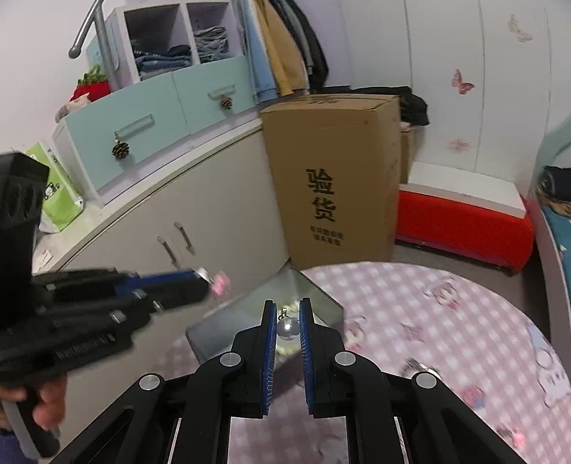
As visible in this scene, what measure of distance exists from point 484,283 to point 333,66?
4.509 ft

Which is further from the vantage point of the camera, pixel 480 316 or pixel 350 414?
pixel 480 316

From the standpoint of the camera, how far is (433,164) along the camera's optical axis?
1.269 meters

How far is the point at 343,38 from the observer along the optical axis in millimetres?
1071

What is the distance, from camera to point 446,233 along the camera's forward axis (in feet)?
3.627

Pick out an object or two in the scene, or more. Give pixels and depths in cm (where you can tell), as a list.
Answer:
- silver pearl earring (288, 328)
- tin (322, 303): 26.6 cm

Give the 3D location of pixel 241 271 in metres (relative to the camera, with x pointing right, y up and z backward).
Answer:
(-0.177, -0.158, -1.037)

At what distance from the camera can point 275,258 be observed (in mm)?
1227

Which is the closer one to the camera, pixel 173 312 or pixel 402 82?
pixel 173 312

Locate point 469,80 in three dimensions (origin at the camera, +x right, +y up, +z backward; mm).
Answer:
(915, 780, -892)

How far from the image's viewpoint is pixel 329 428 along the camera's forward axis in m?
0.198

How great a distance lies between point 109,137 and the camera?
57.2 cm

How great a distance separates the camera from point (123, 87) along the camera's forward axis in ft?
1.947

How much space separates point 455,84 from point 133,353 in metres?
1.775

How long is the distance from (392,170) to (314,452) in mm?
908

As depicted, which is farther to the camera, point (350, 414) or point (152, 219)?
point (152, 219)

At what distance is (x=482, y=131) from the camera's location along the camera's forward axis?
1003 millimetres

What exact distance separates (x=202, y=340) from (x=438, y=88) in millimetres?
1455
